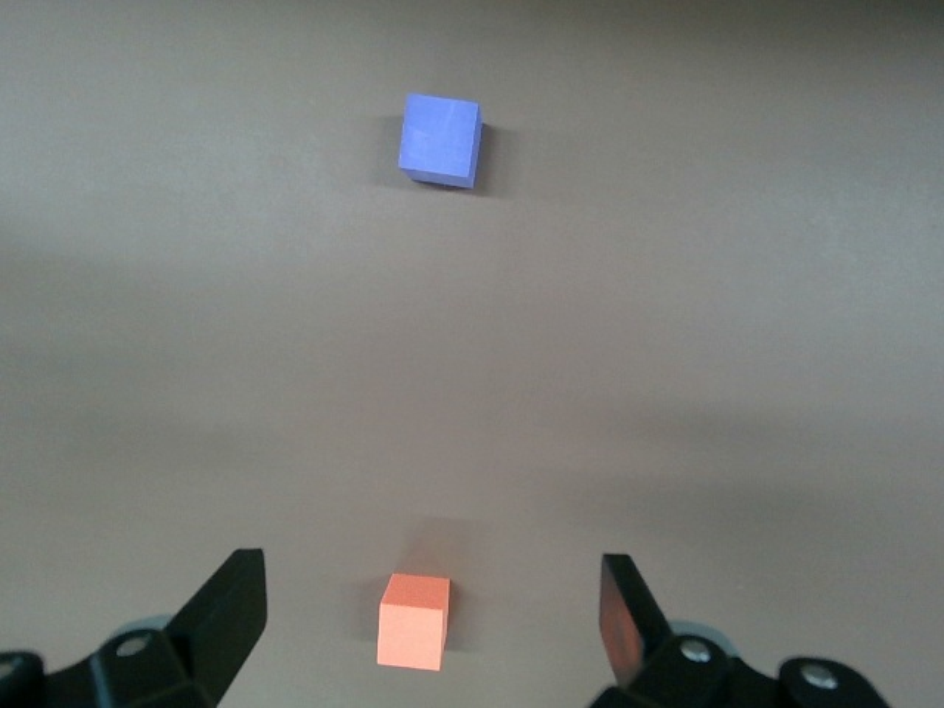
wrist camera vertical offset from the gripper's centerline to the blue block
In cm, please. -> 20.2 cm up
